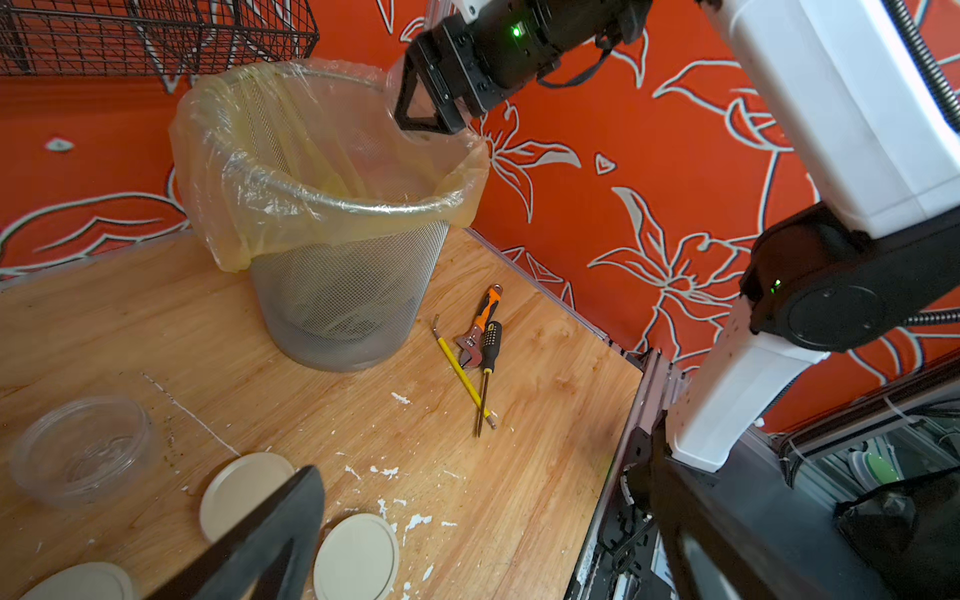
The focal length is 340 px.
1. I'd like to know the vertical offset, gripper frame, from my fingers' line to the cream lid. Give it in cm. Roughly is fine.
23 cm down.
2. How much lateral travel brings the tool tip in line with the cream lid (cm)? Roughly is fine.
26 cm left.
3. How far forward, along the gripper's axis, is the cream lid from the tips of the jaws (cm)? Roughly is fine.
16 cm.
